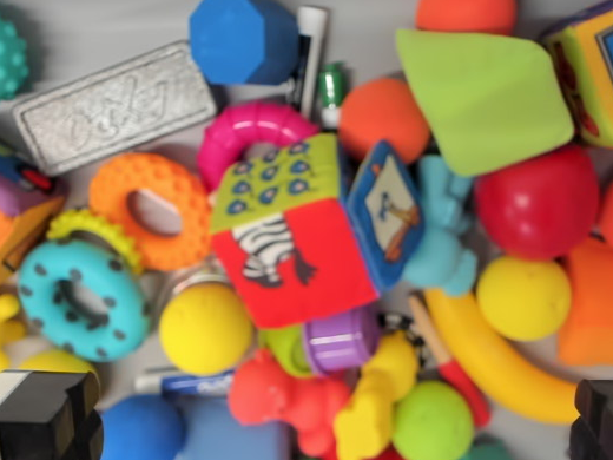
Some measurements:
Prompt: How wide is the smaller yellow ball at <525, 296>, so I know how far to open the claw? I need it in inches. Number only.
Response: 2.5

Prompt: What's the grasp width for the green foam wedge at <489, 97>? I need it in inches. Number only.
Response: 2.8

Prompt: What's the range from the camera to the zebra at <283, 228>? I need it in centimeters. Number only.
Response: 31.4

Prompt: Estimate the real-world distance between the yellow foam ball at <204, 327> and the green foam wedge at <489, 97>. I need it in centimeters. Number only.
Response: 22.7

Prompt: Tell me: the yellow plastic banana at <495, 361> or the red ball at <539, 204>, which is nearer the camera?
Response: red ball

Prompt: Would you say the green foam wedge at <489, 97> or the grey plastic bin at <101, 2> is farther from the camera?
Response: grey plastic bin

